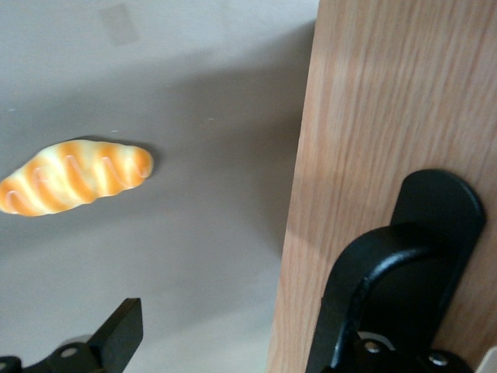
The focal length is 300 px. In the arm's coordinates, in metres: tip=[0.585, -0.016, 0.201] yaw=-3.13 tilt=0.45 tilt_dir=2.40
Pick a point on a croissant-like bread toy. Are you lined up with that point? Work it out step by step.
Croissant-like bread toy: pixel (73, 172)
Going straight down, the gripper lands at: (177, 162)
Error right in the image: about -0.095 m
Error up in the image: about 0.016 m (measured parallel to the ground, though from here the point appears below the landing spot)
Image right, in the arm's axes = (cos(yaw), sin(yaw)) = (cos(-3.13), sin(-3.13)) = (-1.000, -0.012)
Image up, in the arm's axes = (-sin(yaw), cos(yaw)) = (0.012, -1.000)
Move = error right * image right + error up * image up = -0.095 * (-1.000, -0.012) + 0.016 * (0.012, -1.000) = (0.095, -0.015) m
Target = tip + move = (0.585, -0.016) + (0.095, -0.015) = (0.680, -0.031) m
Length of the move = sqrt(0.095^2 + (-0.015)^2) = 0.096 m
Lined up (within 0.02 m)? 0.096 >= 0.02, so no
